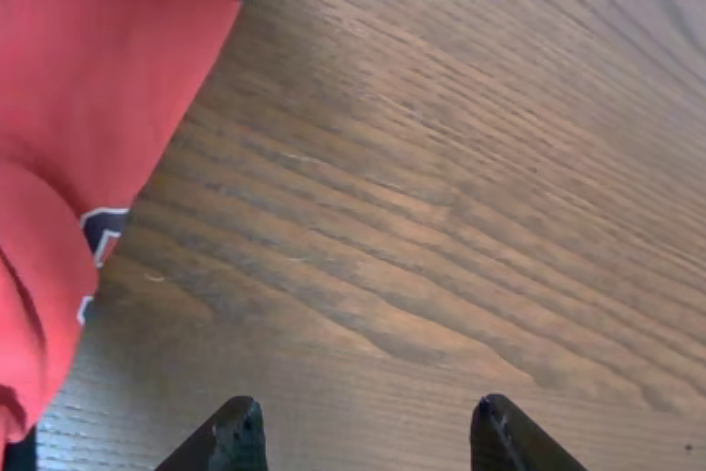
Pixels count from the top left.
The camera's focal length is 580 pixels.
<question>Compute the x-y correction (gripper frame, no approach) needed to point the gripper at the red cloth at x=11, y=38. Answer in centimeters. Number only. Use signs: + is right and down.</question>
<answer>-10.4, -4.6</answer>
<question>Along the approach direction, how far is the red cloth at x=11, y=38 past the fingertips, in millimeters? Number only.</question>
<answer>102</answer>
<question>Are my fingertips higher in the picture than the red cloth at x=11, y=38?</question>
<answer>no</answer>
